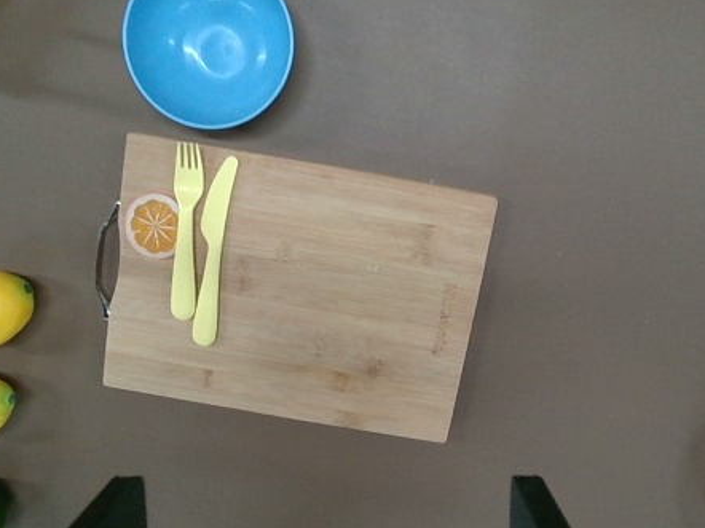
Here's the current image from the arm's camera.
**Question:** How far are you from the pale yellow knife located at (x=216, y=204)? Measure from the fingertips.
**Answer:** About 0.413 m.

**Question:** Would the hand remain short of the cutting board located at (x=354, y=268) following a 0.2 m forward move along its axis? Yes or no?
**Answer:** Yes.

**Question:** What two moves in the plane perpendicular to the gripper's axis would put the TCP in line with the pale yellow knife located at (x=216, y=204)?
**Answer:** Left by 0.125 m / up by 0.073 m.

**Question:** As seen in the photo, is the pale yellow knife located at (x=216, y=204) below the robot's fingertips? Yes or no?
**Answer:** No.

